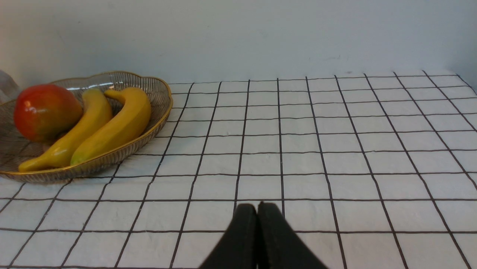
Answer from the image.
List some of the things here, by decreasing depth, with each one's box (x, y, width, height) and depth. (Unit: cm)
yellow banana: [19, 89, 94, 83], 45.4 cm
yellow banana: [71, 87, 80, 78], 44.3 cm
red apple: [14, 84, 68, 60], 41.4 cm

